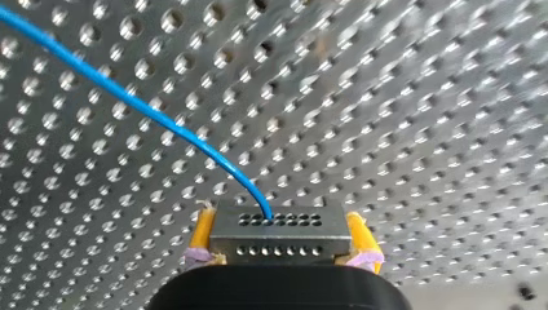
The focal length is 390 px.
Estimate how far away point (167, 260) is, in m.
0.279
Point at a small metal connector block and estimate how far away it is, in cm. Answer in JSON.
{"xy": [299, 238], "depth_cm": 11.2}
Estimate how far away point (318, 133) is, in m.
0.217
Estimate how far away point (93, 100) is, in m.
0.205
